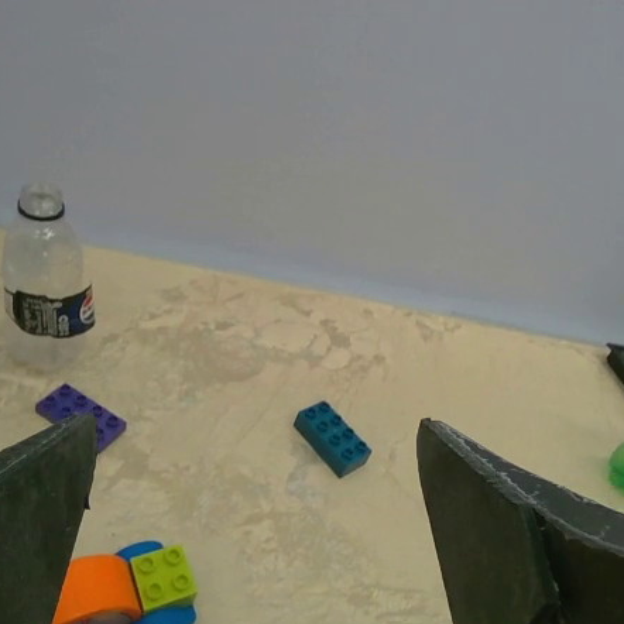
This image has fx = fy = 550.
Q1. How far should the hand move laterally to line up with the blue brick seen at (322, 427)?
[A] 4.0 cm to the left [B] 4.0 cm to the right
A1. [B]

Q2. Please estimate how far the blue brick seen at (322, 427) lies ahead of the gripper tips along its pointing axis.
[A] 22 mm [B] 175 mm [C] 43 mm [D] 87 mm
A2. [B]

